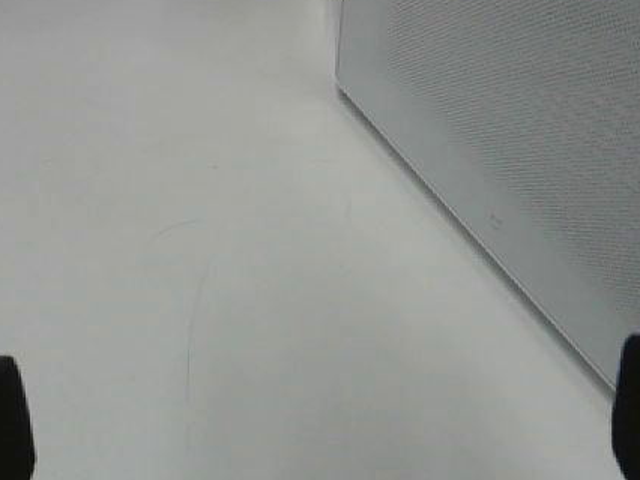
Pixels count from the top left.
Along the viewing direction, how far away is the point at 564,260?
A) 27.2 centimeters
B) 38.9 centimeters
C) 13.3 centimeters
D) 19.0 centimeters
B)
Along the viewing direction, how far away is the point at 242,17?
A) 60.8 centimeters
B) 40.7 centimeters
A)
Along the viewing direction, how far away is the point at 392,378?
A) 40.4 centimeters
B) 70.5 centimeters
A)
